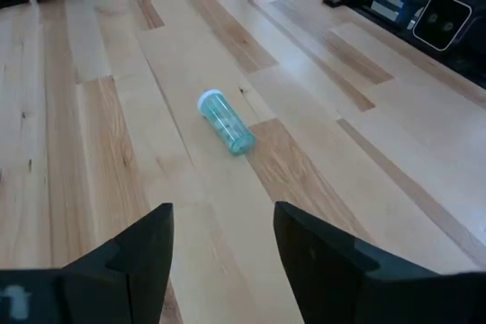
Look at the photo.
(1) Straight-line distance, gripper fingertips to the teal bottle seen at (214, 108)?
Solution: 16.1 cm
